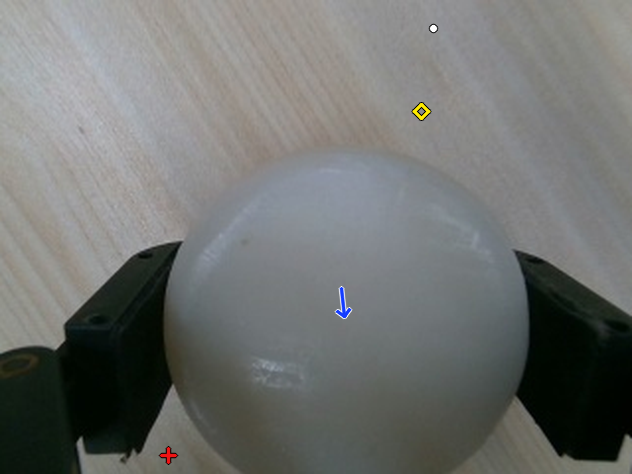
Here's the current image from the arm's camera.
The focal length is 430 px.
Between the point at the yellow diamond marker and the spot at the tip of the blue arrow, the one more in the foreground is the spot at the tip of the blue arrow.
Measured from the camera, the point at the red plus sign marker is 5.0 inches away.
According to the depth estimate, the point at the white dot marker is 4.4 inches from the camera.
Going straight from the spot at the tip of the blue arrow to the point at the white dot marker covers 3.3 inches.
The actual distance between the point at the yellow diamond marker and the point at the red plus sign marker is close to 4.9 inches.
